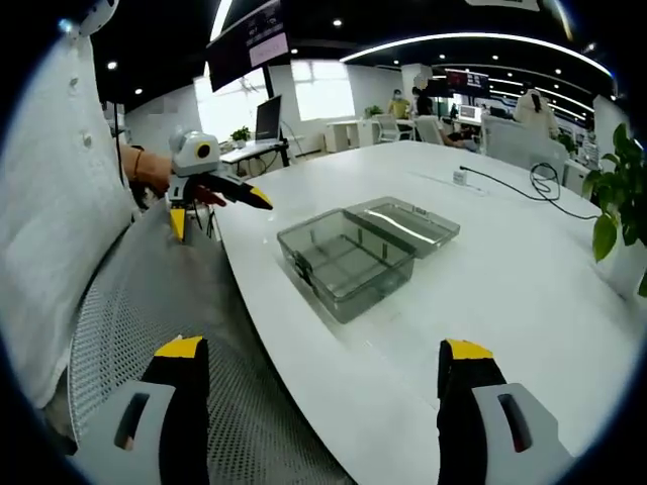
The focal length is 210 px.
<question>Find the depth of the point at (300, 233). Report lengths in meters. Reply in plain English.</question>
<answer>The camera is 0.33 m from the point at (300, 233).</answer>
<question>How far away from the viewer does the point at (375, 108) sit? Report lengths in meters. Reply in plain English.</question>
<answer>Its depth is about 3.82 m.</answer>
<question>Can you tell how far the point at (385, 249) is from the camera? Report lengths in meters. Reply in plain English.</question>
<answer>0.28 m.</answer>
<question>the depth at the point at (274, 313)? Report lengths in meters. Reply in plain English.</question>
<answer>Approximately 0.25 m.</answer>
